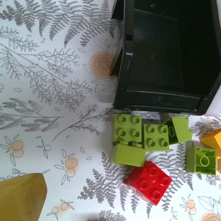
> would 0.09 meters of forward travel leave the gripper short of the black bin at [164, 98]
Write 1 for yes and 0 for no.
1
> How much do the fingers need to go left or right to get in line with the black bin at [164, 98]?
From here, 3.0 centimeters right.
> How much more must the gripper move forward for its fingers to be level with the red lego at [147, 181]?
Around 7.1 centimeters forward.
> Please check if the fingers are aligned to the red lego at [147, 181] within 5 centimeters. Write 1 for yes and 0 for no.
0
